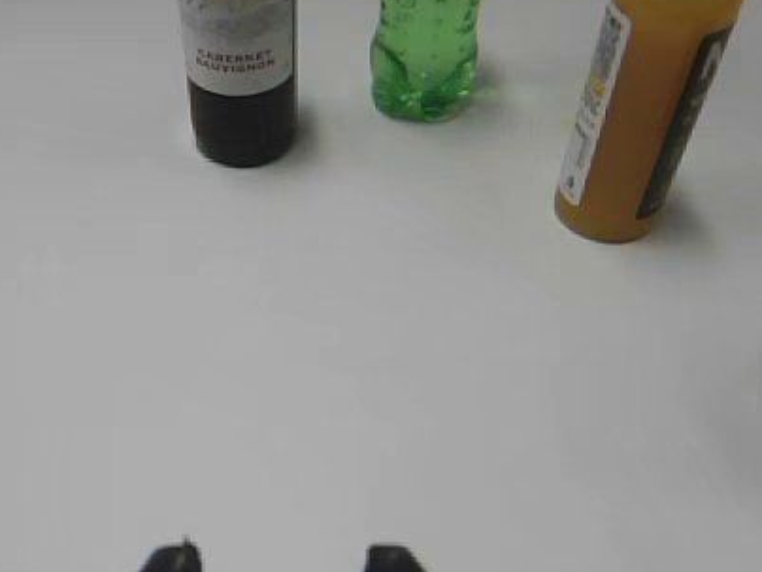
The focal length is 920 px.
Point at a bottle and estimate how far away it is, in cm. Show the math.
Pixel: (646, 93)
Edges: (591, 69), (700, 106)
Apparent size = sqrt((700 - 591)^2 + (106 - 69)^2) = 115 px
True size ≈ 5.1 cm
Distance from the camera = focal length * true size / apparent size = 920 * 5.1 / 115 = 40.8 cm
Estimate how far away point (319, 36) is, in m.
0.63
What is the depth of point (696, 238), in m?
0.48
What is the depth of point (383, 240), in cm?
49.7
